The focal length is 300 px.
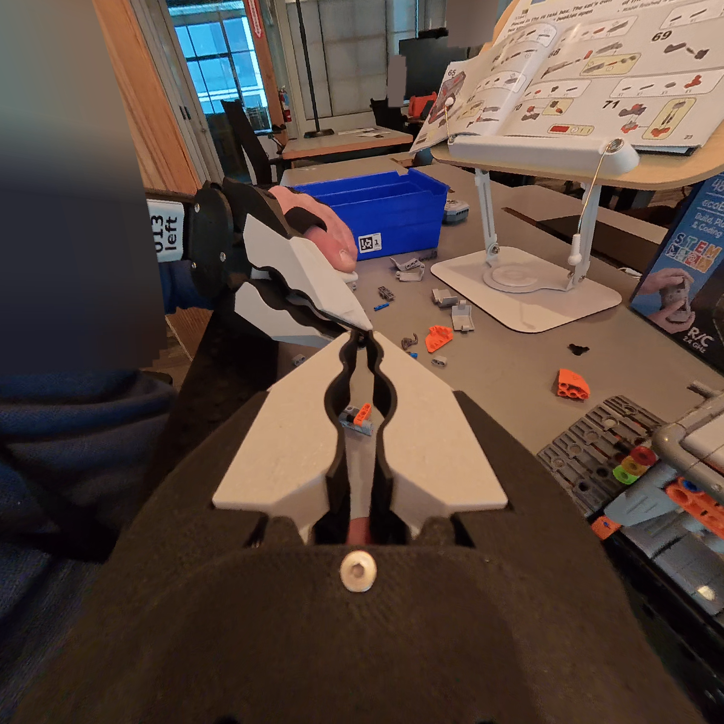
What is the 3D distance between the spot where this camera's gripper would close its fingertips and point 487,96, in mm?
379

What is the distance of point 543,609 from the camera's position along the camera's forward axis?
0.149ft

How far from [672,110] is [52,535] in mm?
539

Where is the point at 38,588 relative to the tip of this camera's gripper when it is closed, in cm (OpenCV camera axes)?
(-19.8, 15.3, 3.3)

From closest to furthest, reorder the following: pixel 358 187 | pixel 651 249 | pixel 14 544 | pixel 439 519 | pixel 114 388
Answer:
pixel 439 519, pixel 14 544, pixel 114 388, pixel 651 249, pixel 358 187

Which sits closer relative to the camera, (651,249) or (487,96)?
(487,96)

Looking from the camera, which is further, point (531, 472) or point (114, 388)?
point (114, 388)

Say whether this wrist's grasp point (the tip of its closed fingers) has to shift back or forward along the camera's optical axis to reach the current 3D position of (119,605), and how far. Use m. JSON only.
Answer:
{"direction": "back", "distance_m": 0.104}

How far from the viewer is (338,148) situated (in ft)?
5.476

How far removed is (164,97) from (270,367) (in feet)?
2.382

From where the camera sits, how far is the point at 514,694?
3.8 centimetres

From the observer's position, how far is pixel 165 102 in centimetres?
64.7

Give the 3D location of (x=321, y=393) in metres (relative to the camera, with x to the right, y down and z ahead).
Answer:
(-0.013, 0.010, 0.093)

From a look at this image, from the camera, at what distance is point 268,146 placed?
301.9 centimetres

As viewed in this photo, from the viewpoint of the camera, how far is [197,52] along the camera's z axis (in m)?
4.737

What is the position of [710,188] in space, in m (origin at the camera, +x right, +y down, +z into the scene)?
(0.321, -0.160, 0.280)

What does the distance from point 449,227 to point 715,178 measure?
16.12 inches

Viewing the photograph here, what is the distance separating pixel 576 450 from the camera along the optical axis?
0.579ft

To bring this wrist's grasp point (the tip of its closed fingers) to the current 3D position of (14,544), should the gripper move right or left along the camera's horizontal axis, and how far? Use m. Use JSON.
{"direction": "left", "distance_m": 0.204}

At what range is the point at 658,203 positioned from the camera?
7.349ft

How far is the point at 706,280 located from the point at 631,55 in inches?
8.37

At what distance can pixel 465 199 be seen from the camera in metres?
0.789

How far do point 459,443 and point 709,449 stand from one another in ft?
0.371

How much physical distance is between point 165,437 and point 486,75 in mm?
529

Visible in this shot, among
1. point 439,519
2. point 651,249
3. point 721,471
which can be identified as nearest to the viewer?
point 439,519

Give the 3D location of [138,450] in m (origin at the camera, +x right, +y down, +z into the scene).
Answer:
(-0.194, 0.077, 0.263)

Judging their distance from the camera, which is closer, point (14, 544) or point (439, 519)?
point (439, 519)
